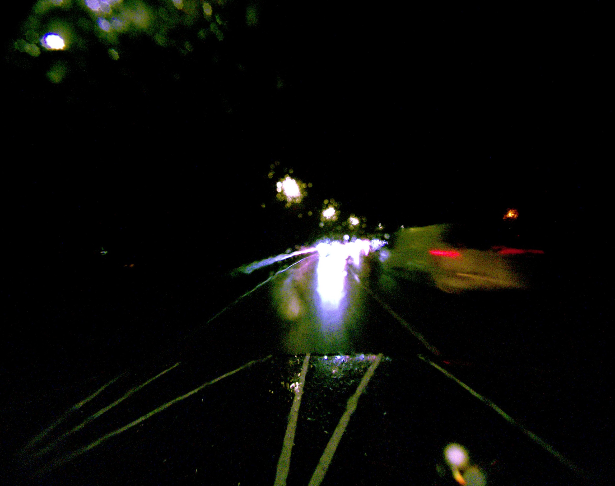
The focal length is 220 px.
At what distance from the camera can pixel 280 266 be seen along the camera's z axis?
15088 mm

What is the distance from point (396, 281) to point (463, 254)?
3.48m

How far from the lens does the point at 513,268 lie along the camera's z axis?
3.65m

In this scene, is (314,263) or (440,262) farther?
(314,263)

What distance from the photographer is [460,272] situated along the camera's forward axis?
4.20 m

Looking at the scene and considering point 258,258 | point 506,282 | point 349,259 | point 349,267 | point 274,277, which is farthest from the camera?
point 258,258

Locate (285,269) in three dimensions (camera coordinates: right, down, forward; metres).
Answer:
(-1.50, 1.52, 13.82)

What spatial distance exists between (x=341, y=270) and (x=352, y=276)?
232 centimetres

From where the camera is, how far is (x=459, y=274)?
4.20 metres

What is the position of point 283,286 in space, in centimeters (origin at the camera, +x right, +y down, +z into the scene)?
(-99, 163, 855)

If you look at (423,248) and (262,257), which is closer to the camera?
(423,248)

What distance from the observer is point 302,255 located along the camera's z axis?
1000 inches

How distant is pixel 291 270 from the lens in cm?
1327

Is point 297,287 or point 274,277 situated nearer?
point 297,287

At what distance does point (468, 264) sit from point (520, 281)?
0.76 meters

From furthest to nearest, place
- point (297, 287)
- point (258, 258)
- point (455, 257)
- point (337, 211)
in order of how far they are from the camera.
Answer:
point (258, 258)
point (297, 287)
point (455, 257)
point (337, 211)

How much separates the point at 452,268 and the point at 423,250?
4.06 feet

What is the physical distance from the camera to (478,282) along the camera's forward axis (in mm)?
3840

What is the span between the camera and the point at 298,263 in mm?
17228

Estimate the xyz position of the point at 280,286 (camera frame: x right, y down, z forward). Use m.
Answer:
(-1.11, 1.62, 8.63)

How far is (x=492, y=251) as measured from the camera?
3749 mm

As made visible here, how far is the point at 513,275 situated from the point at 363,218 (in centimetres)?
337

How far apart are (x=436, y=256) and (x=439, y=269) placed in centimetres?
32
